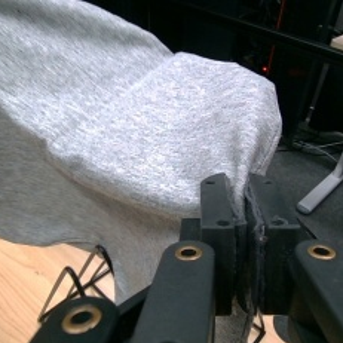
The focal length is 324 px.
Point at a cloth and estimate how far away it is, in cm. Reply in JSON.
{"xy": [110, 134], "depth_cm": 16.7}
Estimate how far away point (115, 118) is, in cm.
17.5
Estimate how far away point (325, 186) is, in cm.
159.4
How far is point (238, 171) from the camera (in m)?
0.119
